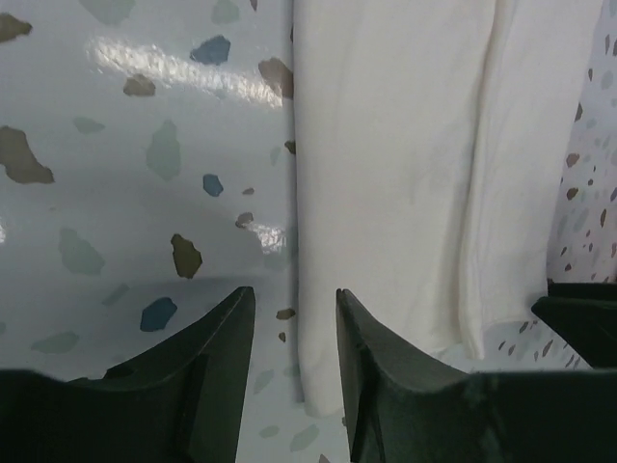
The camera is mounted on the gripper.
Query: Let me know the depth of the point at (106, 341).
Result: 0.142 metres.
Query: what depth is the point at (289, 224) at
Result: It's about 0.173 metres away.
Query: Identify whichever of the point at (490, 349) and the point at (329, 123) lies farther from the camera.
Result: I think the point at (490, 349).
Query: Say which is nearer to the lens: the point at (174, 186) or the point at (574, 274).
Result: The point at (174, 186) is in front.
Query: i need the depth for the point at (287, 179)
Result: It's 0.167 metres away.
Query: how far is it the point at (490, 349) to the point at (106, 341)
Result: Looks like 0.284 metres.
Query: If you measured straight from the point at (287, 179) to the point at (174, 186) with a ruler, what would you get?
Result: roughly 0.049 metres
